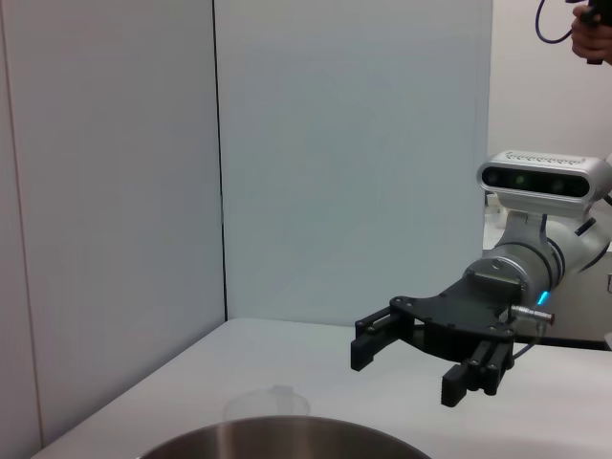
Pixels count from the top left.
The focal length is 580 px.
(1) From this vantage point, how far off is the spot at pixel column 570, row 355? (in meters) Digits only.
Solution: 0.775
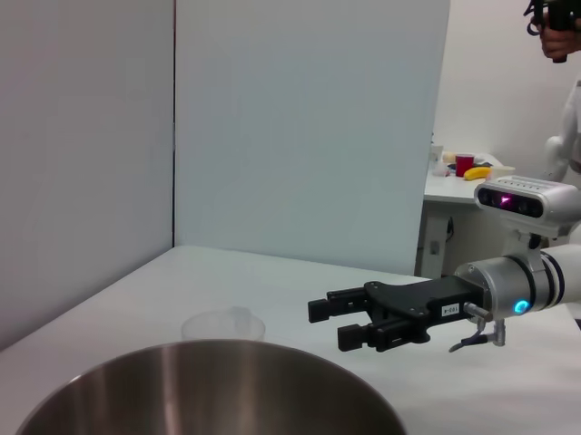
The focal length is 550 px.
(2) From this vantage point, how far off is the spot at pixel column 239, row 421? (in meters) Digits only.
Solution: 0.394
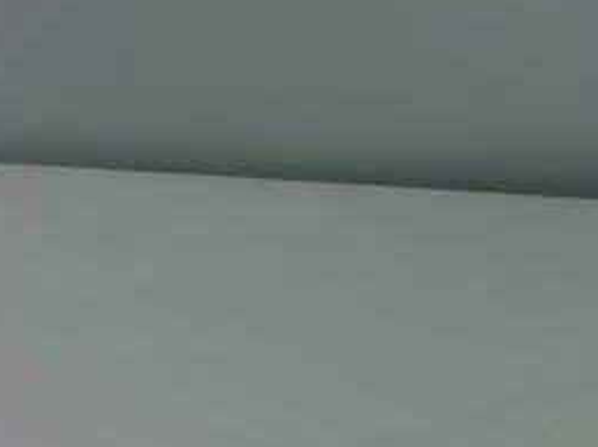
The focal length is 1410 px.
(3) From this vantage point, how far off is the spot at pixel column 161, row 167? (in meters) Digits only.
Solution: 0.448
